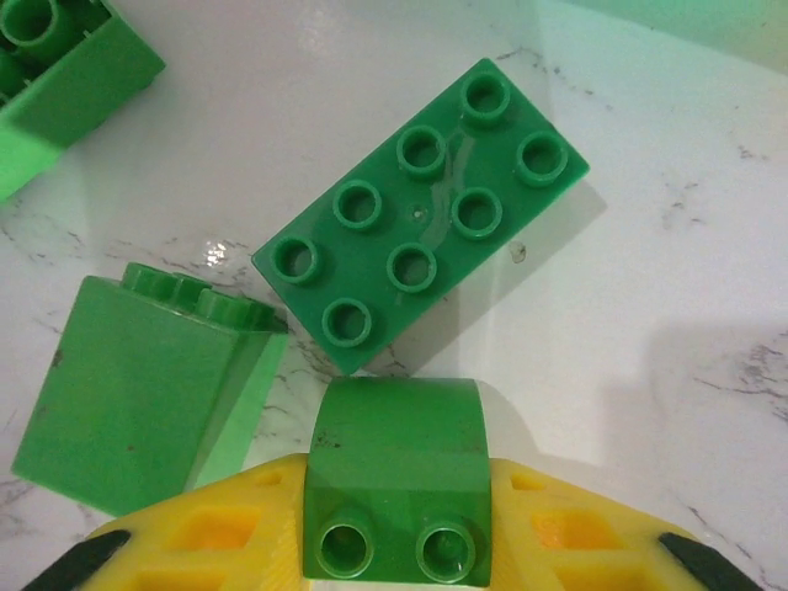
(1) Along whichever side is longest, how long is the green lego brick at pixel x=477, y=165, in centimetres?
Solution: approximately 6.1 centimeters
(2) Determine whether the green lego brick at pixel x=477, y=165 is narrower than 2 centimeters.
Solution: no
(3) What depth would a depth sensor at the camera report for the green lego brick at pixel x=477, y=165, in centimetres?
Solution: approximately 9.3 centimeters
